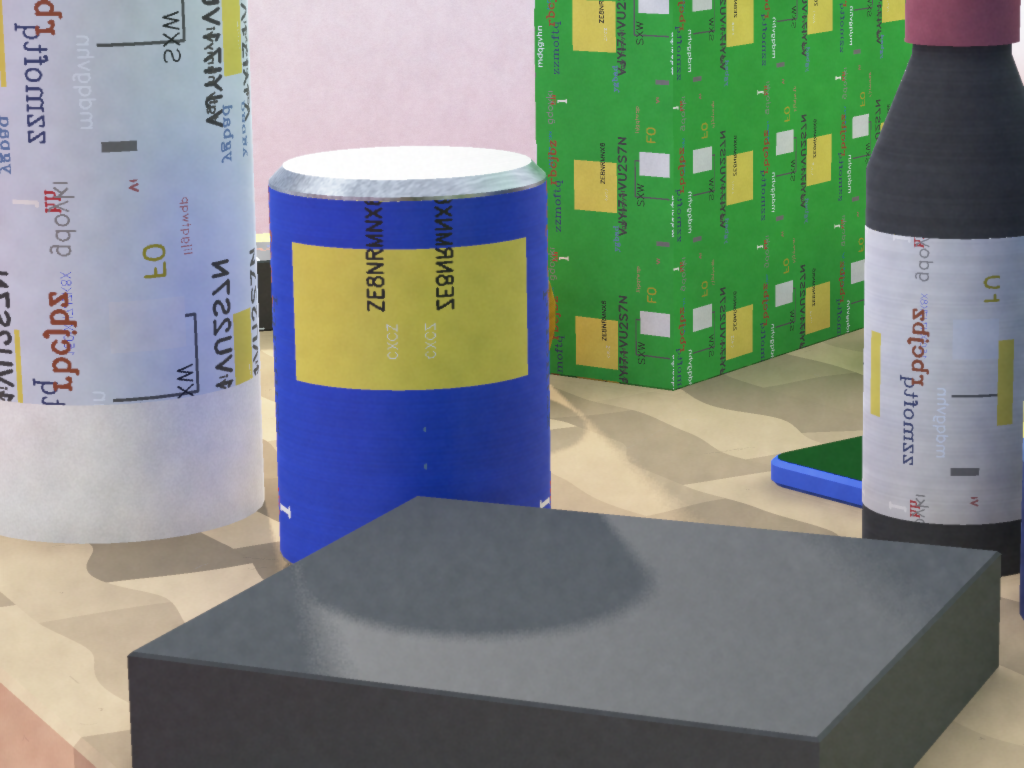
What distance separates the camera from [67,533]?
31.14 inches

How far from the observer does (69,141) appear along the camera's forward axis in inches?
30.19

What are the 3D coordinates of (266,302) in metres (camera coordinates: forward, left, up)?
(1.093, 0.096, 0.032)

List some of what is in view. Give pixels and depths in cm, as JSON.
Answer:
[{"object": "box", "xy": [574, 649], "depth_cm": 59.1}]

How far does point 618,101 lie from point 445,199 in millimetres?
268

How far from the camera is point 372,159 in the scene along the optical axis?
751mm

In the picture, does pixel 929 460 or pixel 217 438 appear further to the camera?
pixel 217 438

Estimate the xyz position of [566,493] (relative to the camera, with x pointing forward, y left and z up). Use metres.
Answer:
(0.839, -0.016, -0.033)

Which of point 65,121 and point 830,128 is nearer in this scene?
point 65,121

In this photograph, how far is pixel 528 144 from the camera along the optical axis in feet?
16.421

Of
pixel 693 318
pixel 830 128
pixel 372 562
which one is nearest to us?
pixel 372 562

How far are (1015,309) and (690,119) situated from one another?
25.5 centimetres

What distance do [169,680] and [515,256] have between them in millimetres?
181

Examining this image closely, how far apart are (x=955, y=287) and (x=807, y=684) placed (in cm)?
19.1

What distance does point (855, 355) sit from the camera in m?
1.033

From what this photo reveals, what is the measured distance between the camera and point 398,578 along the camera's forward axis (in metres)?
0.645

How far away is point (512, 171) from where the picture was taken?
72.7 cm

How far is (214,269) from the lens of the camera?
2.597 feet
